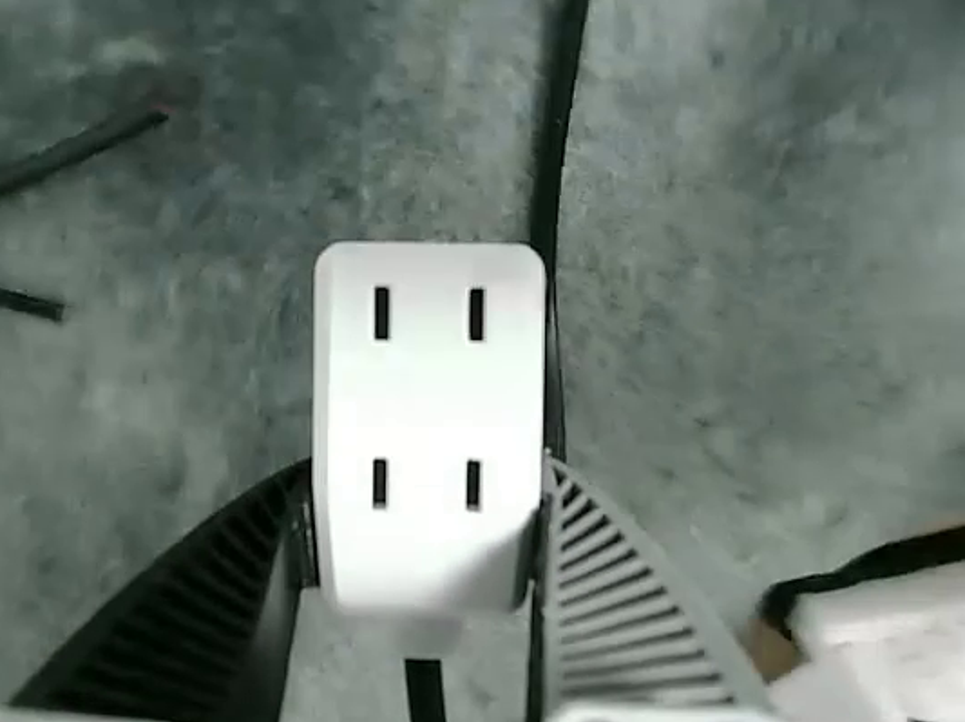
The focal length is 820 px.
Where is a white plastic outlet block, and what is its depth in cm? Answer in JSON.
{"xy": [428, 328], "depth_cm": 11.7}
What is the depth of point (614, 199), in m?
0.183
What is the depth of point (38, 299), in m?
0.198
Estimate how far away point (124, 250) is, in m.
0.192
